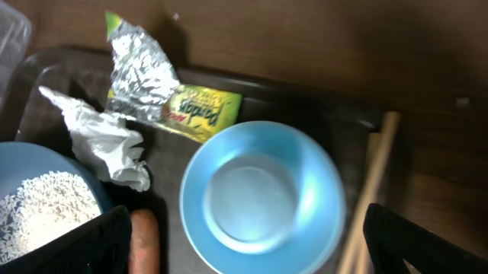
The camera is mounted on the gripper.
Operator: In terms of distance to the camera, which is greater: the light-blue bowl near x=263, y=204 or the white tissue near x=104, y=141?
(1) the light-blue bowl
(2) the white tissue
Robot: 2
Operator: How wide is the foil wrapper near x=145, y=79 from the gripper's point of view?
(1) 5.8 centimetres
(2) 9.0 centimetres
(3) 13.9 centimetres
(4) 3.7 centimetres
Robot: 1
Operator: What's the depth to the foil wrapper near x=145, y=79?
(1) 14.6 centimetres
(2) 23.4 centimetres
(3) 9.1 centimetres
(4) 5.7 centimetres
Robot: 2
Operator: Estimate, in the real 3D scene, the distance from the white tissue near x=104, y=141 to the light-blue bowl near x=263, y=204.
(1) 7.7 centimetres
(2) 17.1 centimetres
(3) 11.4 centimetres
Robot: 2
